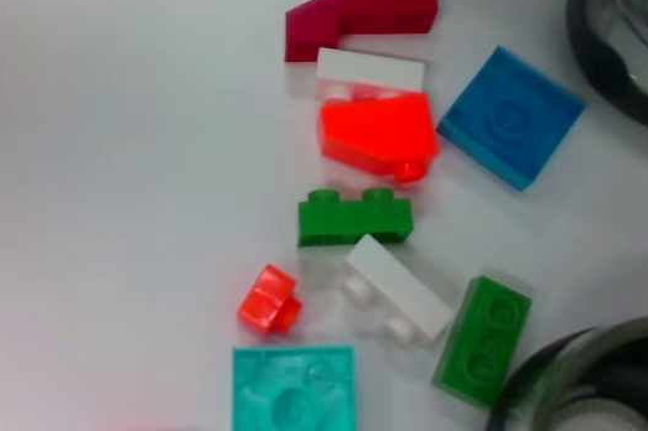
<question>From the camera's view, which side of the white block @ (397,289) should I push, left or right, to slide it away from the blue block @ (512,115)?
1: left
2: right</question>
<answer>2</answer>
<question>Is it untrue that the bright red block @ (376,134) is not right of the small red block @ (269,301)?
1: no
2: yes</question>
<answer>2</answer>
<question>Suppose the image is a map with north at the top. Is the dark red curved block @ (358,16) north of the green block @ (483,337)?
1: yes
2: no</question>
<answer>1</answer>
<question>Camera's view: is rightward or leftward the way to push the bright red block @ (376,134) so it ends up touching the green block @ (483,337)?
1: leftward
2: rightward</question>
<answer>2</answer>
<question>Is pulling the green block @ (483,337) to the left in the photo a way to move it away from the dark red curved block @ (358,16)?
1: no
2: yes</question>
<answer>1</answer>
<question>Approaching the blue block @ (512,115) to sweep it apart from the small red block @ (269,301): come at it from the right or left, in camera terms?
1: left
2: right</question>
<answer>1</answer>
